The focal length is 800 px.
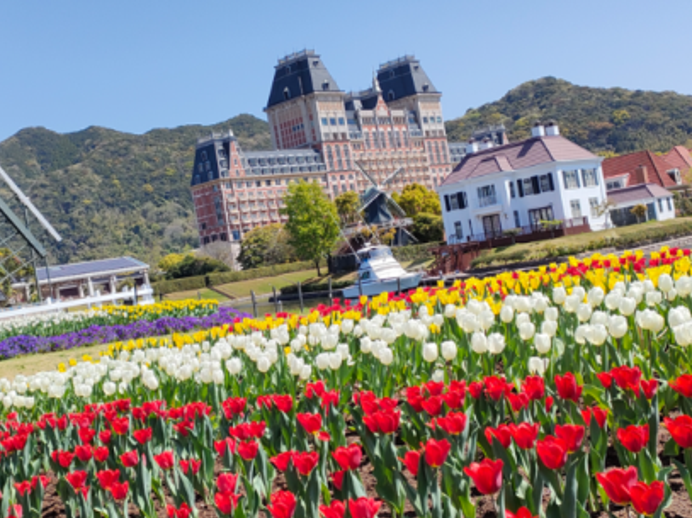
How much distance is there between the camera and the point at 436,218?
65582 millimetres

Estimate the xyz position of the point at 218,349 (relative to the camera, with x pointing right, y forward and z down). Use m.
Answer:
(-1.00, 6.16, 0.70)

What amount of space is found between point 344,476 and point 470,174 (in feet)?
175

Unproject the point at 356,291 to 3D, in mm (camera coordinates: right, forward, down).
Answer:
(282, 26148, 1058)

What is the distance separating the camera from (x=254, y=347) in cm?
609

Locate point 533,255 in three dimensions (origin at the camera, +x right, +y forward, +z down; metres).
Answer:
(8.24, 37.11, -0.13)

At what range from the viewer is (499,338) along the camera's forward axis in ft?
15.7

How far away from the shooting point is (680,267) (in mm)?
6953

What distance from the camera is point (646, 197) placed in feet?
193

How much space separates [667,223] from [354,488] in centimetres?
4340

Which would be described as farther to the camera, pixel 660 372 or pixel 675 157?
pixel 675 157

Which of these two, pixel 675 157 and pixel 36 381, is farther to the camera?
pixel 675 157

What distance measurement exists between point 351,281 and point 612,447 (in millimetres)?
42679

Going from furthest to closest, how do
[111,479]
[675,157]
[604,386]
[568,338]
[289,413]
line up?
[675,157] > [568,338] > [289,413] > [604,386] > [111,479]

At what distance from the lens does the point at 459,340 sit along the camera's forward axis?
20.3ft

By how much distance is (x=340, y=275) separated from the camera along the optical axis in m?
53.5

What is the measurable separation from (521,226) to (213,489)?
163 ft

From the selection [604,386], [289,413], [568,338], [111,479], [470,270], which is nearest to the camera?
[111,479]

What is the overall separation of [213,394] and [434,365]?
164 cm

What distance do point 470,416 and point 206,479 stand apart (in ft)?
4.88

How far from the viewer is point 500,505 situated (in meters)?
2.78

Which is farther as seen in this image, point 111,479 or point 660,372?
point 660,372

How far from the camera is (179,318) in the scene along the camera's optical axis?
18429 mm
